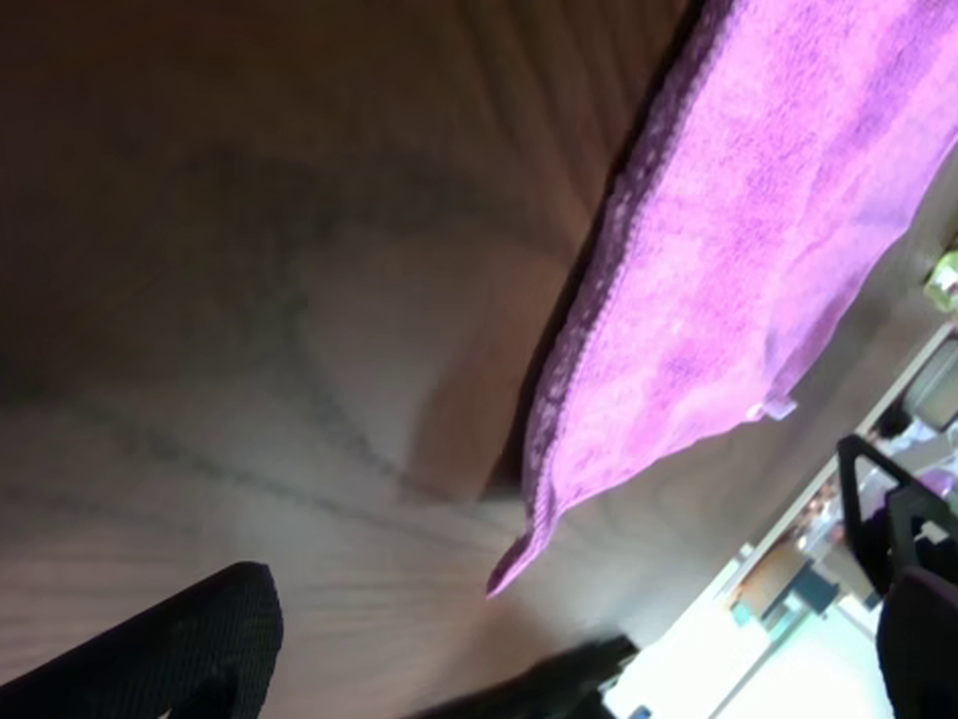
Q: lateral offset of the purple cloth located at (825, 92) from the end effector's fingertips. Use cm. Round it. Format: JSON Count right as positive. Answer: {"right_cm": 7}
